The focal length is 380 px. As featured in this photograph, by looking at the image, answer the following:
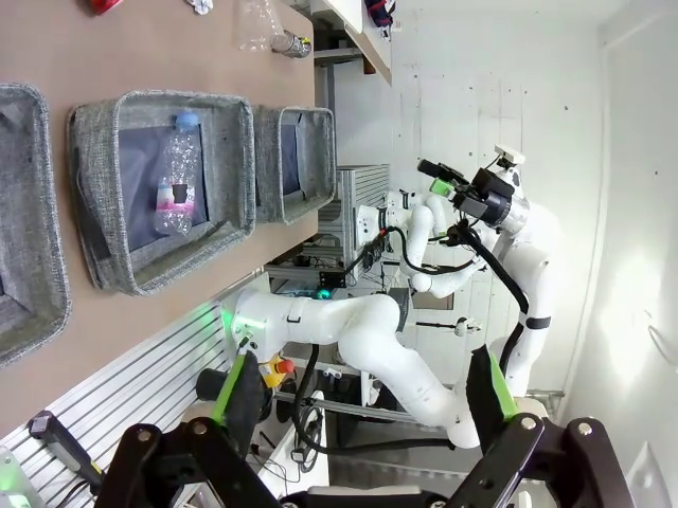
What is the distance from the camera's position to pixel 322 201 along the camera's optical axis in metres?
0.901

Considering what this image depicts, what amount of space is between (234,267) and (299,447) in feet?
2.166

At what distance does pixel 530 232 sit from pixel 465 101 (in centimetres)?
301.3

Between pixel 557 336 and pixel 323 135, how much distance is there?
3.529 metres

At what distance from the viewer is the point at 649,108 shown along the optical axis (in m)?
1.944

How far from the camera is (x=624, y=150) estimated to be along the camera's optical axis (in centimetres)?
246.5

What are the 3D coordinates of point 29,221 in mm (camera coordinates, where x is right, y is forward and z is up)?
(-307, 284, 38)

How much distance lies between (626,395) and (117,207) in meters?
3.016

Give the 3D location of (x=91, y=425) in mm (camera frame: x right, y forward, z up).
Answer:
(-431, 514, -284)

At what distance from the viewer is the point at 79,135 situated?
1.037 feet

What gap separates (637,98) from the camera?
2124mm

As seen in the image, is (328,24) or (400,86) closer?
(328,24)

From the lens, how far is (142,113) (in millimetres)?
422

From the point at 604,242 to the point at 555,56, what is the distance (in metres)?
1.779

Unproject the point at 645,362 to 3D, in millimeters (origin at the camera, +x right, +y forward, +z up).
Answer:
(1981, 1901, -672)

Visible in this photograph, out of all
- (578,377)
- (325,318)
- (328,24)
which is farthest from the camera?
(578,377)

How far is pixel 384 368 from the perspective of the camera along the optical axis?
2.574 ft

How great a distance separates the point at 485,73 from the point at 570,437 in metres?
3.718

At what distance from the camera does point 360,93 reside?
11.526 ft

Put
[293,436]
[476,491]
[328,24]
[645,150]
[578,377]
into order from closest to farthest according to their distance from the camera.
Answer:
[476,491] < [293,436] < [645,150] < [328,24] < [578,377]

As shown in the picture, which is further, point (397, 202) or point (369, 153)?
point (369, 153)

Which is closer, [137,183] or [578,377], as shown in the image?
[137,183]

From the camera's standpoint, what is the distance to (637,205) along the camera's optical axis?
2.268 metres
